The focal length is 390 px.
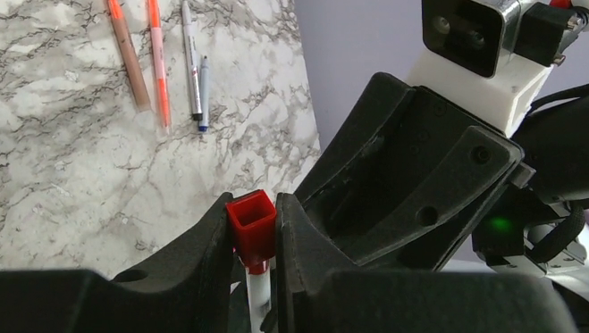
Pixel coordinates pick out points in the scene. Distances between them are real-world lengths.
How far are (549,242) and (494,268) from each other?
0.04 meters

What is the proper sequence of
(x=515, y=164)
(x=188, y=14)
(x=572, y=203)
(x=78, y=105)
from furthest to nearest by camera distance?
(x=188, y=14), (x=78, y=105), (x=572, y=203), (x=515, y=164)

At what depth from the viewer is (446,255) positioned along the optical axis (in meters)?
0.19

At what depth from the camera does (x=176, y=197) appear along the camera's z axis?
0.38 m

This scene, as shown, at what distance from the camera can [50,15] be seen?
0.869 feet

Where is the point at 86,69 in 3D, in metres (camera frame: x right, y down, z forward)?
(-0.163, -0.076, 0.291)

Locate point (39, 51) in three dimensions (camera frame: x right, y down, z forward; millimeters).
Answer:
(-178, -80, 257)

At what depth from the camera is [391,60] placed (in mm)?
700

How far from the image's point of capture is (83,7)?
29.1 centimetres

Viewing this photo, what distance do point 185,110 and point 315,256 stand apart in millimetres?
343

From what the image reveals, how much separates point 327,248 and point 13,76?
255mm

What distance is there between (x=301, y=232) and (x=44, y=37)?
263 millimetres

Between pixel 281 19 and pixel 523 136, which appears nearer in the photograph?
pixel 523 136

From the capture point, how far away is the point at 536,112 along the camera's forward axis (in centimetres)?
23.4

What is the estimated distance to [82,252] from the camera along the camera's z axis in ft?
0.93

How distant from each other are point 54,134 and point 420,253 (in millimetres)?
252

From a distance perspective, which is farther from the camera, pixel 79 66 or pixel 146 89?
pixel 146 89

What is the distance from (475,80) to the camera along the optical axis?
0.19m

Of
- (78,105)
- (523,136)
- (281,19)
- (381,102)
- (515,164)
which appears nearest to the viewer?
(515,164)

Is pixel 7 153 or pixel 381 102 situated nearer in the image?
pixel 381 102

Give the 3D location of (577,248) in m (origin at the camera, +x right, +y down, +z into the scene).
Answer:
(0.217, 0.063, 0.307)

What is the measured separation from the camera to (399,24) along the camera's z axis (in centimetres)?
67.4
